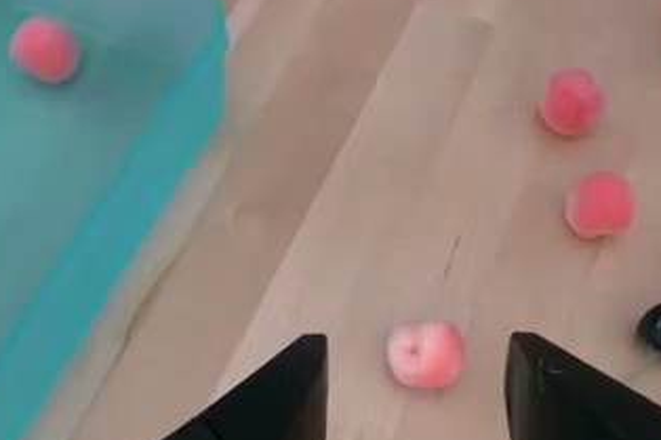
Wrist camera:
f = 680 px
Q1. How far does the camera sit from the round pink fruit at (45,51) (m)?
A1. 0.348

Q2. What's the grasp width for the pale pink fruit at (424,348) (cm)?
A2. 3.3

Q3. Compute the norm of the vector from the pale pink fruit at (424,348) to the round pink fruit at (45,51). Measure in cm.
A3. 24.4

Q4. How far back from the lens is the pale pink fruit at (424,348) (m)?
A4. 0.294

